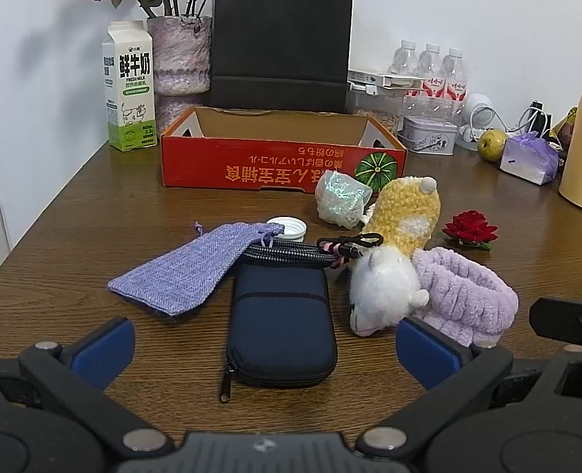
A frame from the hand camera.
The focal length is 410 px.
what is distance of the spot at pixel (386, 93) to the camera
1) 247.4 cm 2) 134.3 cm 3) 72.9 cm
3)

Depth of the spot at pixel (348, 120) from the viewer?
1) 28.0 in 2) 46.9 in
1)

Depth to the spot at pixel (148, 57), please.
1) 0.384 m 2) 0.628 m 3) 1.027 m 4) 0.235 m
2)

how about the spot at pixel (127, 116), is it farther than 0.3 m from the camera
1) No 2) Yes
2)

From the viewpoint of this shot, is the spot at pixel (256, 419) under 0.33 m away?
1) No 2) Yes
2)

